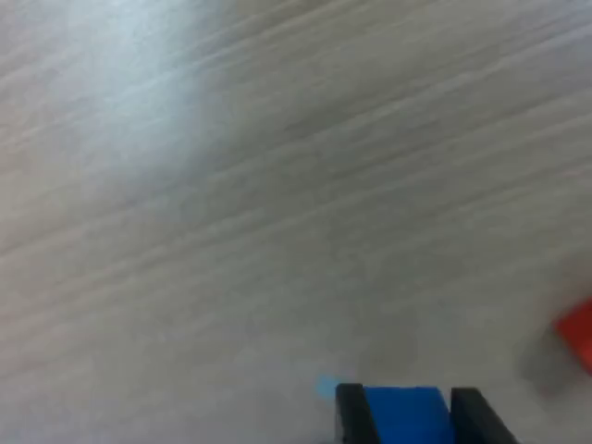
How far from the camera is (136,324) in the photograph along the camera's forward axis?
20.8 cm

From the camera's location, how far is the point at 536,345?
0.653 ft

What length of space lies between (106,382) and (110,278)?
4.1 cm

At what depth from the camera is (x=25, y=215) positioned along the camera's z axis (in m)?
0.20

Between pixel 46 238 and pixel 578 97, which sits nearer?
pixel 578 97

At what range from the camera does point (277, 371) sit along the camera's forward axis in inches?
8.19

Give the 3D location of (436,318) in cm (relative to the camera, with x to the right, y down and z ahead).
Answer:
(5.0, 3.3, 20.0)

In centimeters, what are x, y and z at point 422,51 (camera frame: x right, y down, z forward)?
(4.1, -5.5, 18.3)

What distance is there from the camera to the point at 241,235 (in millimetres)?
199

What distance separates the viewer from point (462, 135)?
187 mm

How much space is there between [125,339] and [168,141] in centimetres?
7.5

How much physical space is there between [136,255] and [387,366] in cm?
9.9

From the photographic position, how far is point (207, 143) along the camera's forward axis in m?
0.19

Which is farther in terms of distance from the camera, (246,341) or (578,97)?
(246,341)

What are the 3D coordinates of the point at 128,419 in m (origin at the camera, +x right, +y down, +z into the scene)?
(-0.063, 0.074, 0.216)

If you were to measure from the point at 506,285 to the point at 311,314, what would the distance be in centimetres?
6.8

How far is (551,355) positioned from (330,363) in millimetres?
77

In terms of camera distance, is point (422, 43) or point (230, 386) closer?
point (422, 43)

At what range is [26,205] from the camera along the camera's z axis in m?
0.20

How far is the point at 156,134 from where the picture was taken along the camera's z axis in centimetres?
19.4

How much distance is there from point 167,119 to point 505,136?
0.11 metres
